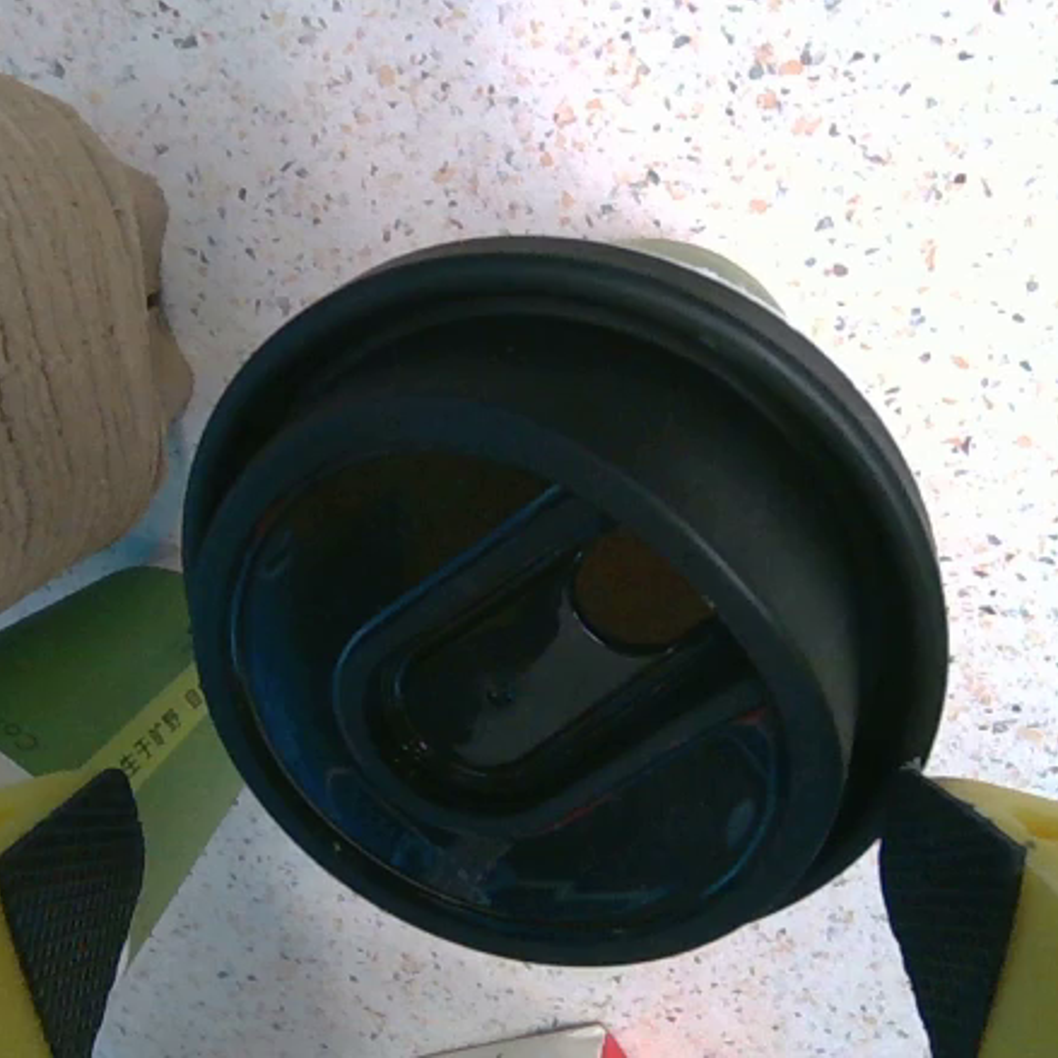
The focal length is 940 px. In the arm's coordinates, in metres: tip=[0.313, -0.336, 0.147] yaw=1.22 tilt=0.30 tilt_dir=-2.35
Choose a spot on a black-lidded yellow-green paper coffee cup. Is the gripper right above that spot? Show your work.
Black-lidded yellow-green paper coffee cup: pixel (555, 700)
Where the gripper would land: (533, 766)
Offset right in the picture: about 0.002 m
Offset up in the picture: about 0.007 m
Picture right, in the arm's axes = (cos(yaw), sin(yaw)) = (cos(1.22), sin(1.22)) = (0.344, 0.939)
Picture up, in the arm's axes = (-sin(yaw), cos(yaw)) = (-0.939, 0.344)
Move = offset right * picture right + offset up * picture up = 0.002 * (0.344, 0.939) + 0.007 * (-0.939, 0.344) = (-0.006, 0.004) m
Goal = tip + move = (0.313, -0.336) + (-0.006, 0.004) = (0.307, -0.332) m
Distance to move = sqrt((-0.006)^2 + 0.004^2) = 0.007 m
Lined up (within 0.02 m)? 0.007 < 0.02, so yes
